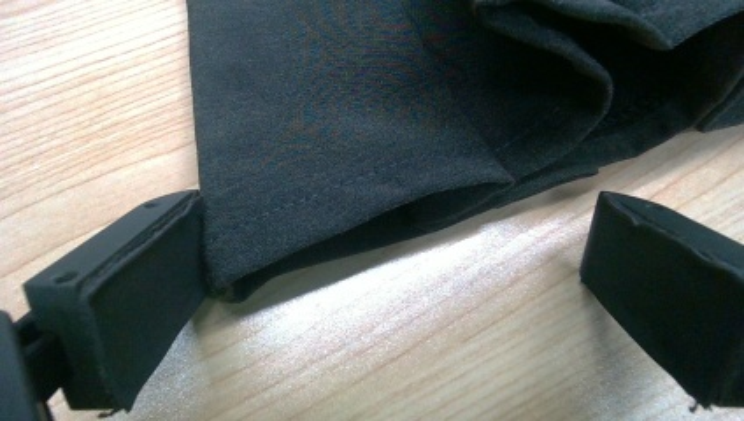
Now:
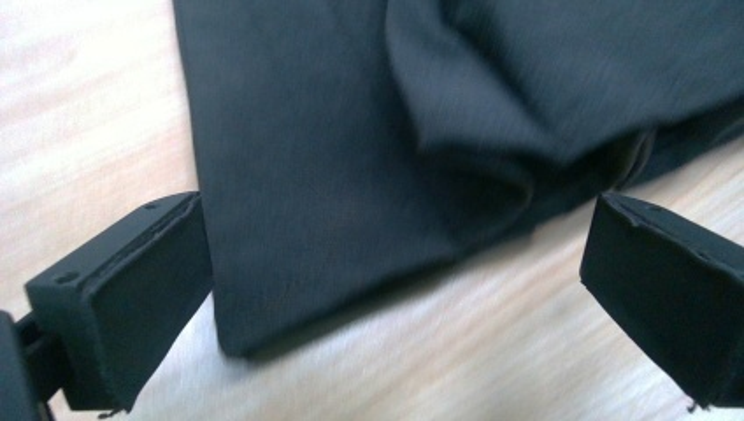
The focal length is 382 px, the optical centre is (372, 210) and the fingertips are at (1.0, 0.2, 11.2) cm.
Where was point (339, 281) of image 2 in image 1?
[363, 197]
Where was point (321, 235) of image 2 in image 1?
[341, 149]
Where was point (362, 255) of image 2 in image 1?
[393, 170]
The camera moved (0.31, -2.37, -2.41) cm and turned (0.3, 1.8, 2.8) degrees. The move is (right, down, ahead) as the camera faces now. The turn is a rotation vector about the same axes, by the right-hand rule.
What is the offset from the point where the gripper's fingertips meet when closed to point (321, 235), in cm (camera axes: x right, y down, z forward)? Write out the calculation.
Match in image 1: (341, 149)
Lens distortion: small
Corrected for the turn = (341, 149) rotated by (-0.3, -1.8, -2.8) degrees = (326, 153)
Parallax in y = 153 - 235 = -82 px
Pixels from centre = 153 - 210 = -57 px
Depth = (focal length * move down - pixels from centre * move ahead) / parallax = (382 * (-2.37) - (-57) * (-2.41)) / (-82) = (-905.34 - 137.37) / (-82) = -1042.71 / (-82) = 12.7 cm
Right of the camera = (x - centre x) * depth / focal length = (321 - 372) * 12.7 / 382 = -1.7 cm
Down from the camera = (y - centre y) * depth / focal length = (235 - 210) * 12.7 / 382 = 0.8 cm
Offset = (right, down, depth) - fingertips = (-1.7, 0.8, 12.7) - (1.0, 0.2, 11.2) = (-2.7, 0.6, 1.5) cm
Between the fingers? maybe
